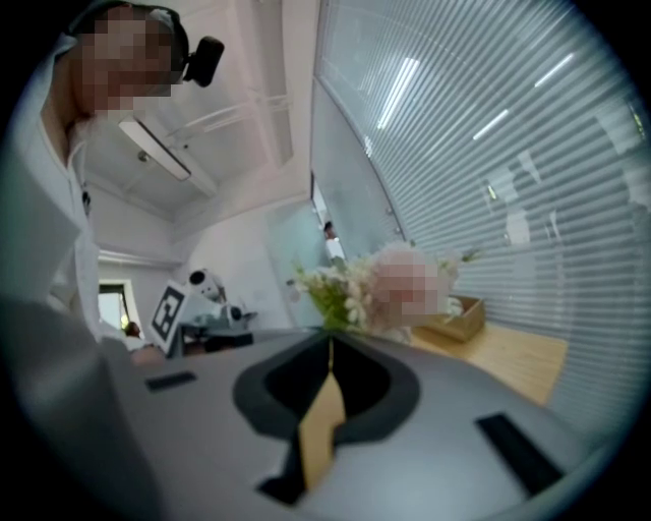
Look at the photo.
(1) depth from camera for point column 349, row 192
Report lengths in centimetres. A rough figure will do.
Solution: 105 centimetres
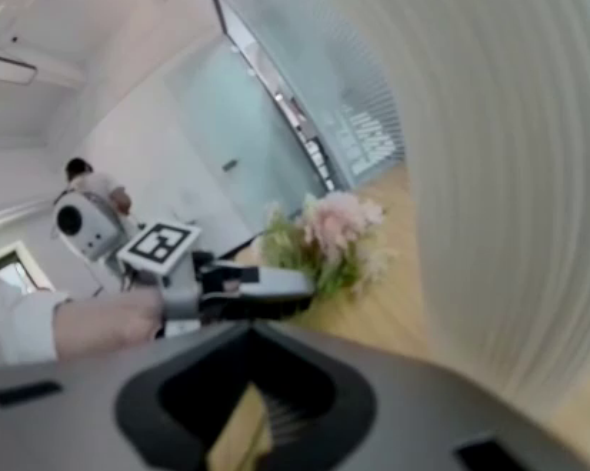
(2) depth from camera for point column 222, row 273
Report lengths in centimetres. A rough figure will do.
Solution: 19 centimetres
